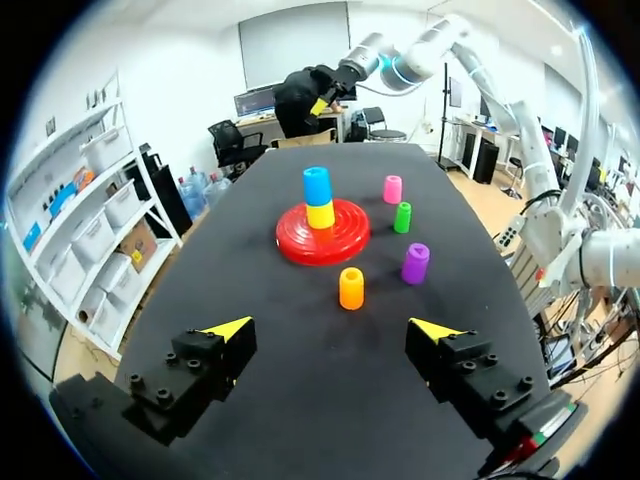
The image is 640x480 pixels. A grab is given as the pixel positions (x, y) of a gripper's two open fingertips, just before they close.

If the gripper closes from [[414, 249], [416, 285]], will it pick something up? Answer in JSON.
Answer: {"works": true}

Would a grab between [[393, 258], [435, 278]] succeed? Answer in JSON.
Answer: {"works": true}

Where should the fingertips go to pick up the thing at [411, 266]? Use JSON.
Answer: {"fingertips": [[397, 261], [432, 272]]}

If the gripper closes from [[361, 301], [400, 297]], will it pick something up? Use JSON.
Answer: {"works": false, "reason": "finger_hits_object"}

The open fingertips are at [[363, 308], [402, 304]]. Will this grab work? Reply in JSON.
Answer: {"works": false, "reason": "misses"}

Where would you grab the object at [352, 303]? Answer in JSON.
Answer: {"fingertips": [[332, 291], [370, 291]]}

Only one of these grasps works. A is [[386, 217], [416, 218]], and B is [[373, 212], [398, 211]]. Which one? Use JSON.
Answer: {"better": "A", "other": "misses"}

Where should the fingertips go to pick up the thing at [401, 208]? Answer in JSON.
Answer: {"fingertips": [[390, 218], [414, 223]]}

